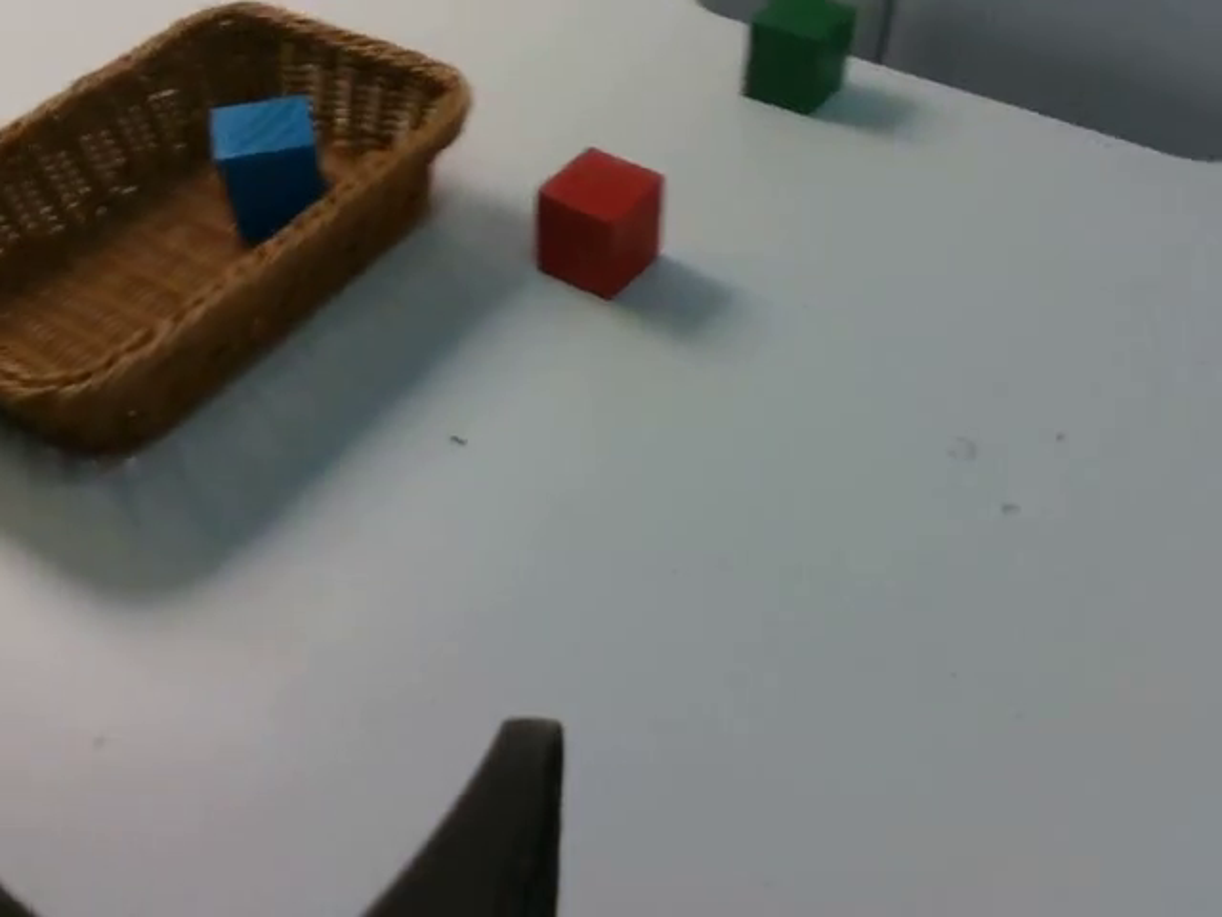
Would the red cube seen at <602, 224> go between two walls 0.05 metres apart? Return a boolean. False
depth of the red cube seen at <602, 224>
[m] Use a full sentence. Looking through the camera, the red cube seen at <602, 224> is about 0.585 metres away.
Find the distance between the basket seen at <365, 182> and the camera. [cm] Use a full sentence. The basket seen at <365, 182> lies at roughly 57.7 centimetres from the camera.
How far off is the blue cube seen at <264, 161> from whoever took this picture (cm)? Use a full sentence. The z-distance from the camera to the blue cube seen at <264, 161> is 59.7 centimetres.
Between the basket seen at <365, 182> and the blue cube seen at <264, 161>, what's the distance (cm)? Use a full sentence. Between the basket seen at <365, 182> and the blue cube seen at <264, 161>, the distance is 6.1 centimetres.
